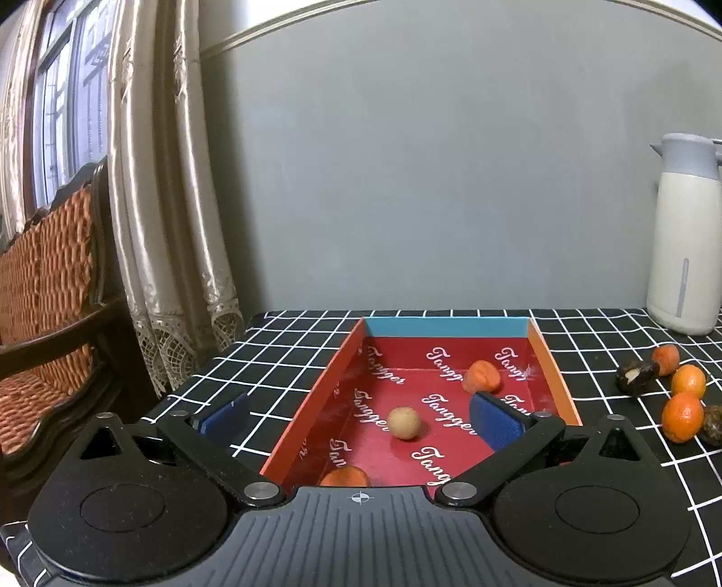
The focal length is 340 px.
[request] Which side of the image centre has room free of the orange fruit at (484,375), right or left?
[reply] Left.
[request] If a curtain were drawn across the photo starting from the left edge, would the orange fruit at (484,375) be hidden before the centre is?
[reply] No.
